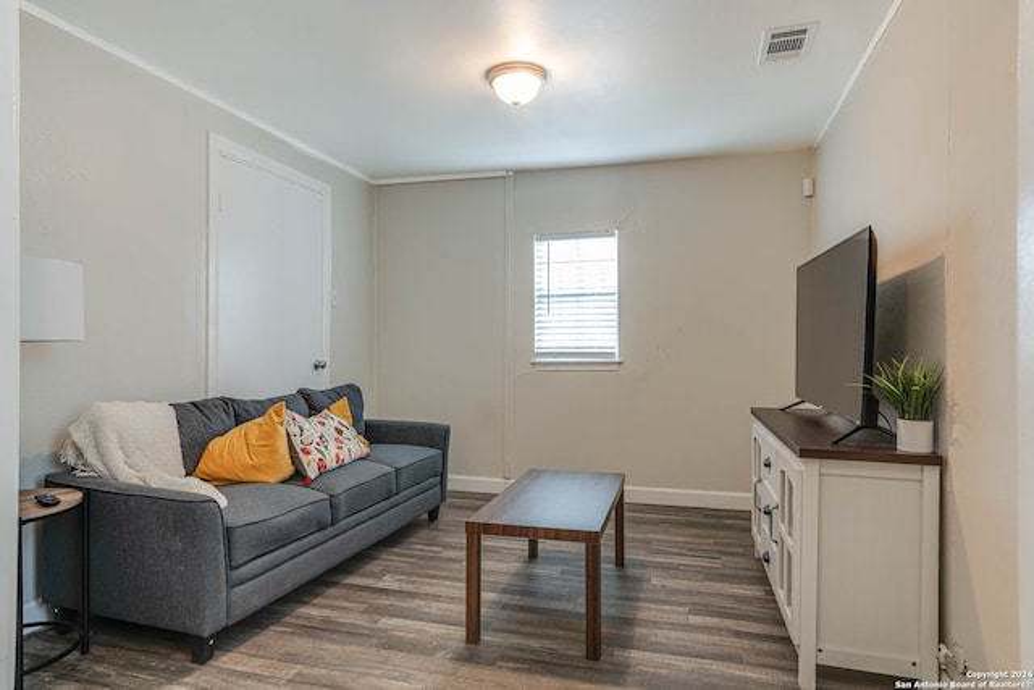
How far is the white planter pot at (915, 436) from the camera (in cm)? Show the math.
Endpoints: (896, 436), (933, 436)
Physical size ≈ 12.4 cm
Size in pixels = 933 - 896 = 37 px
Focal length ≈ 590 px
Distance from the camera = focal length × physical size / size in pixels = 590 × 12.4 / 37 = 197.7 cm
